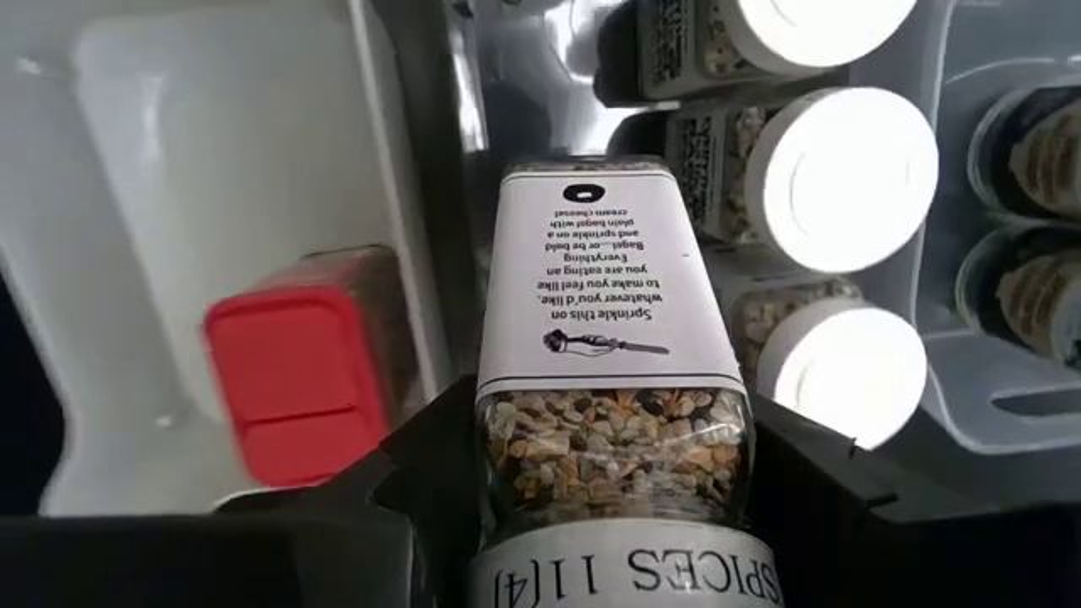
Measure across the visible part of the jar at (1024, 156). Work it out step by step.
True size ≈ 5.0 cm
Opposite edges: (1024, 92), (1024, 215)
Size in pixels = 215 − 92 = 123 px
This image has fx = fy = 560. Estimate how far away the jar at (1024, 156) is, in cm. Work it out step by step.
Depth = focal length × true size / size in pixels = 560 × 5.0 / 123 = 22.8 cm
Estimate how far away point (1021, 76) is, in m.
0.237
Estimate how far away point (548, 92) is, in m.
0.229
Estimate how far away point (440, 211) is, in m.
0.239
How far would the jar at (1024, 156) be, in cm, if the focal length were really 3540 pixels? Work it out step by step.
Depth = focal length × true size / size in pixels = 3540 × 5.0 / 123 = 143.9 cm
